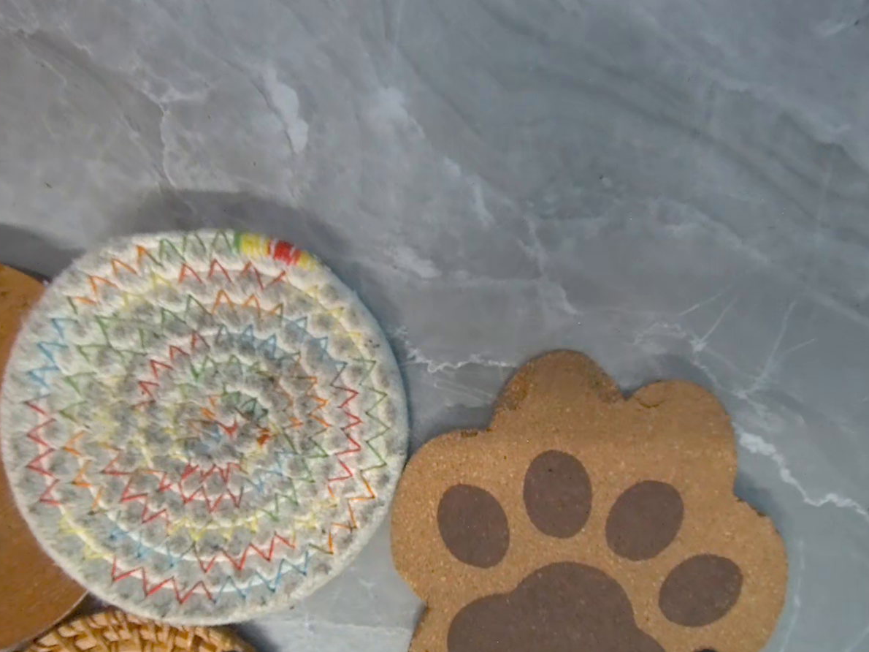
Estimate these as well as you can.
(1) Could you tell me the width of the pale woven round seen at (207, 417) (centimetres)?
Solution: 11
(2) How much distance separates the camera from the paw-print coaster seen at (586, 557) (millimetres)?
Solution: 146
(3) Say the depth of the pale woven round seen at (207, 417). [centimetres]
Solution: 14
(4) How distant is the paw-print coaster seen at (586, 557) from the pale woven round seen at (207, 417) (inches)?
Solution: 5
